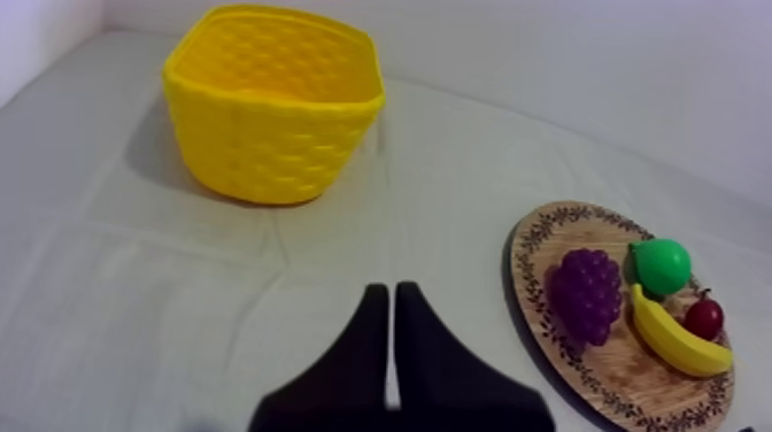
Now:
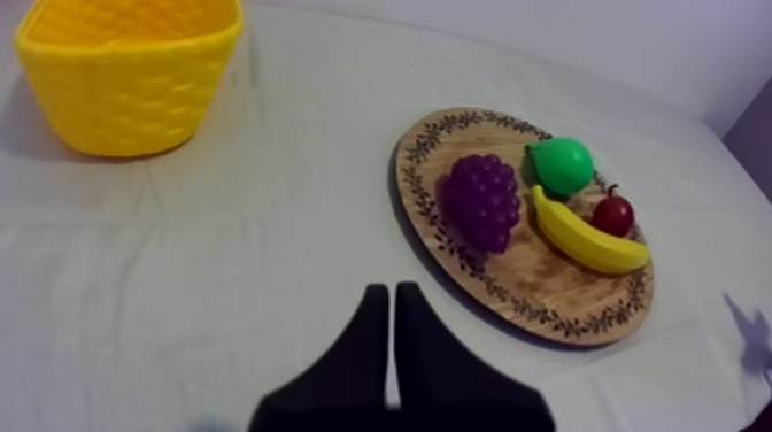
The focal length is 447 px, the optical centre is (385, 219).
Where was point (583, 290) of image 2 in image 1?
[667, 389]
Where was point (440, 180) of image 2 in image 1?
[550, 270]
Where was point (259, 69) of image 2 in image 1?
[387, 139]
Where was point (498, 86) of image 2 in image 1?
[608, 183]
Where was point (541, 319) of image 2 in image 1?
[627, 414]
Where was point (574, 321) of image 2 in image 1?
[657, 418]
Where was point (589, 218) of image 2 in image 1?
[681, 320]
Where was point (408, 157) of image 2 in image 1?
[522, 245]
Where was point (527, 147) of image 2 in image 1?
[631, 245]
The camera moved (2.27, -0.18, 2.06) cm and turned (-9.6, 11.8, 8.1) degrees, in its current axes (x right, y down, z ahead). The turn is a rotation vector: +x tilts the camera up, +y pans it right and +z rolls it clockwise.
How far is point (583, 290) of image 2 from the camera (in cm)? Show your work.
In image 1: (667, 389)
Lens distortion: too large to triangulate
Estimated depth ≈ 40.4 cm
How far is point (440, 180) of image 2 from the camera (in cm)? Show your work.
In image 1: (550, 270)
Lens distortion: too large to triangulate
Estimated depth ≈ 44.1 cm
